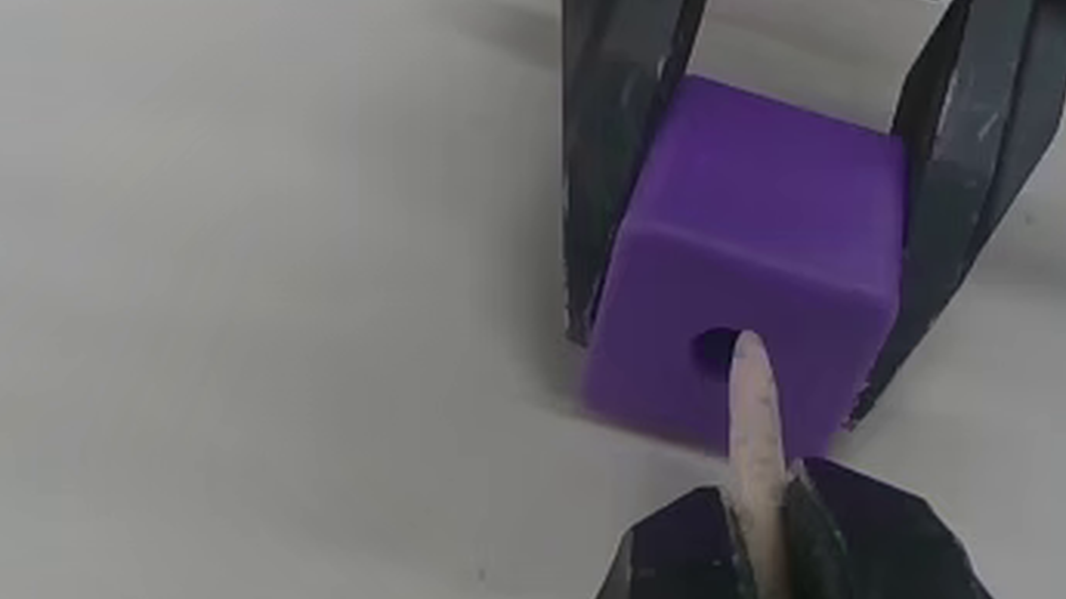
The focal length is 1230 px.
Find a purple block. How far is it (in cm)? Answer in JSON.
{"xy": [761, 223], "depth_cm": 12.8}
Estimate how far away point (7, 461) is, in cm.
12.4
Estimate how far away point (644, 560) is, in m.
0.077
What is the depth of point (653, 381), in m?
0.136
